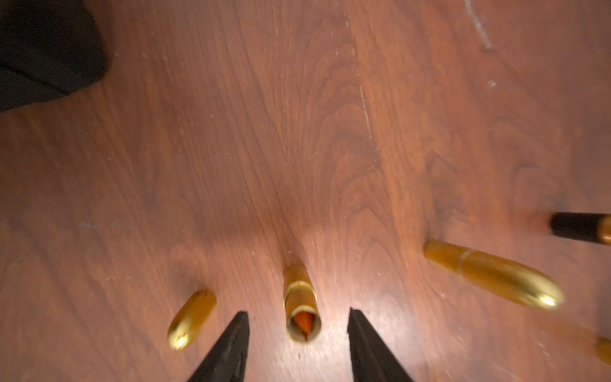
Q: If we only count the gripper's forward direction, how far is the gold cap at (192, 319) from the fingertips (m)?
A: 0.020 m.
Q: sideways move needed to align with the capped gold lipstick at (493, 278)?
[a] left: 0.105 m
[b] right: 0.105 m
A: b
Q: The gold cap at (192, 319): left or right of the hand?
[a] left
[b] right
A: a
